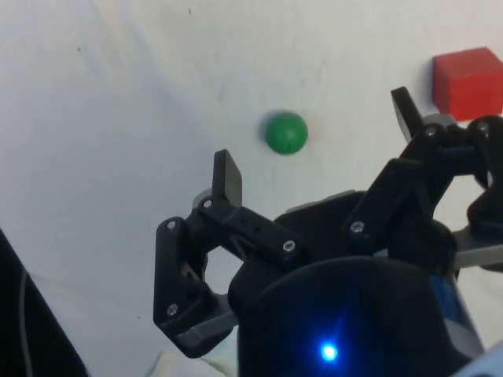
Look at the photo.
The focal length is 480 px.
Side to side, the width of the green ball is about 4.1 cm.
